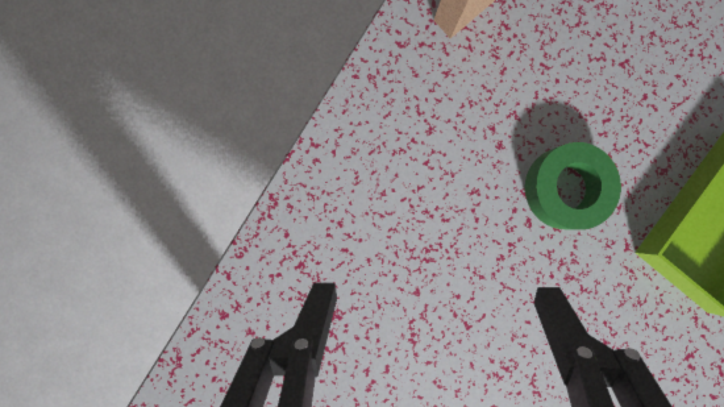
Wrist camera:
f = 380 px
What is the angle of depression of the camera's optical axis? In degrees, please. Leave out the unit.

87

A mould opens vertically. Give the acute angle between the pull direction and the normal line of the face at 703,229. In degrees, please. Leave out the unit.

0

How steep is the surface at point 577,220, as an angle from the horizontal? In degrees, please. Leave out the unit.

0

